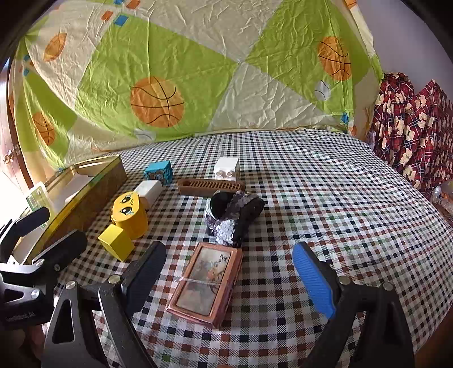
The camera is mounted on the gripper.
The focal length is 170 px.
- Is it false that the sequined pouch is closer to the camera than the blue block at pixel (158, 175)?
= no
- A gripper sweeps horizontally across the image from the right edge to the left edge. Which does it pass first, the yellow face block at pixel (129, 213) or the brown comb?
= the brown comb
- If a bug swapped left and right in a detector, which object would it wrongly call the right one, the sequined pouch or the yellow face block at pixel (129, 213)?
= the yellow face block
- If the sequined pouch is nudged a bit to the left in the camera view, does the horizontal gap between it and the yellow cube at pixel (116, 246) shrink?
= yes
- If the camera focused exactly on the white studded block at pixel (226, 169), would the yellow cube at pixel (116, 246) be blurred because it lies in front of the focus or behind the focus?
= in front of the focus
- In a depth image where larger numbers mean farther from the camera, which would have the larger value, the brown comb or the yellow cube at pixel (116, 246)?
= the brown comb
